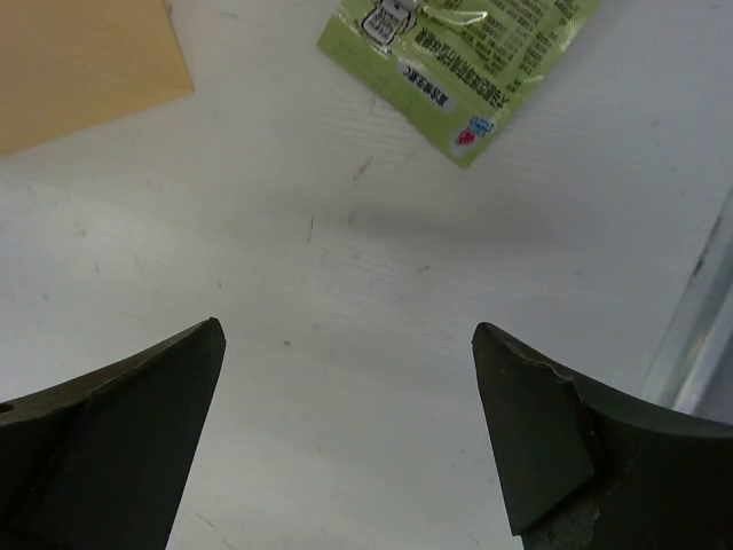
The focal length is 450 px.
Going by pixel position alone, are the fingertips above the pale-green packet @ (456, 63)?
no

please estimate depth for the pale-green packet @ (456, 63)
193 millimetres

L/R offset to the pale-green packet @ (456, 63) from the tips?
right 44 millimetres

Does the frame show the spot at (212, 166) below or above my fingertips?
above

